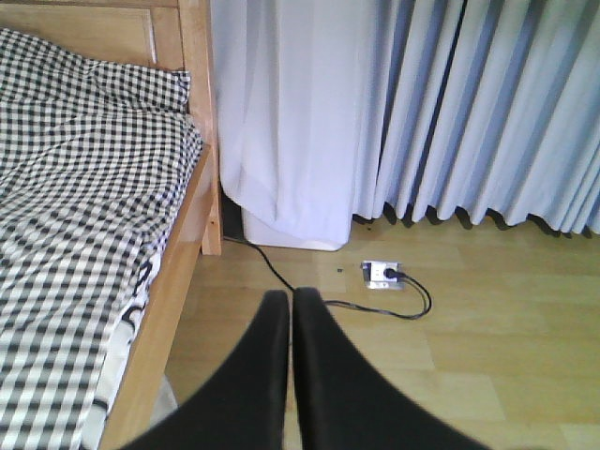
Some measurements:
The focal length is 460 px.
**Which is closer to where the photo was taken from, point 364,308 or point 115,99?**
That's point 115,99.

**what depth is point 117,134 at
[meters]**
It's roughly 0.986 m from the lens.

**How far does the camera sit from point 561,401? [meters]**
That's 1.135 m.

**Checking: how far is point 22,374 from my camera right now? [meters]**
The depth is 0.494 m.

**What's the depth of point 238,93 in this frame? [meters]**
About 1.289 m.

